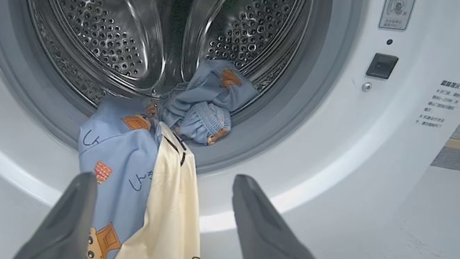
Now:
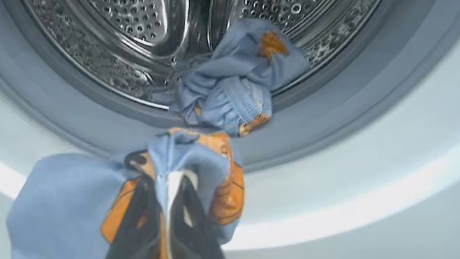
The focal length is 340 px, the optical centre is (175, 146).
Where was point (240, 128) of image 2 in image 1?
[208, 138]
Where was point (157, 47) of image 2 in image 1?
[139, 81]
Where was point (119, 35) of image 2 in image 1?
[107, 72]
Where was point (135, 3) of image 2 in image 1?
[120, 46]
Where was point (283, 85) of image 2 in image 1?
[239, 107]
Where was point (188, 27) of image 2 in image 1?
[165, 64]
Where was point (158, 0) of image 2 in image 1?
[139, 43]
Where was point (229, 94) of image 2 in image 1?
[200, 114]
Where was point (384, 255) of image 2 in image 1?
[320, 229]
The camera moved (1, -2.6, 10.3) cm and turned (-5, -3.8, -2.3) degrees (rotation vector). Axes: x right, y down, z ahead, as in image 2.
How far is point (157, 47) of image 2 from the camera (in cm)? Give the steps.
Same point in image 1: (139, 81)
Lens distortion: small
Without the rotation = (139, 81) rotated by (5, 3.8, 2.3) degrees = (164, 49)
Shift in x = 164 − 157 = 7 px, too small to triangulate
Estimated depth ≈ 61.1 cm
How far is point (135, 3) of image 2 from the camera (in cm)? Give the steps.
Same point in image 1: (120, 46)
Lens distortion: small
Without the rotation = (120, 46) rotated by (5, 3.8, 2.3) degrees = (146, 12)
Shift in x = 146 − 135 = 11 px
Pixels from centre = 146 − 175 = -29 px
Depth = (focal length × move right − pixels from centre × move ahead) / shift = (340 × 1 − (-29) × 10.3) / 11 = (340 − (-298.7)) / 11 = 638.7 / 11 = 58.1 cm
